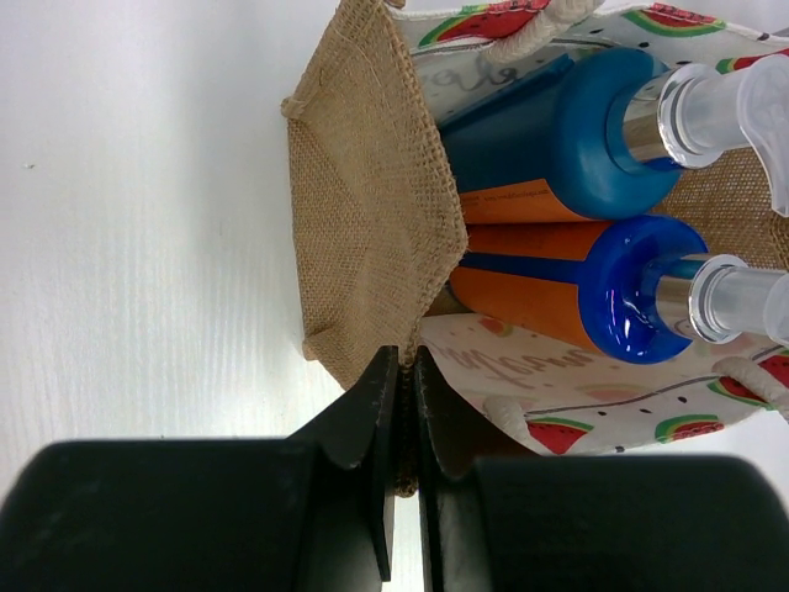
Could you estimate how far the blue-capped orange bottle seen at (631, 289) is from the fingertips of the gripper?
~8.3 centimeters.
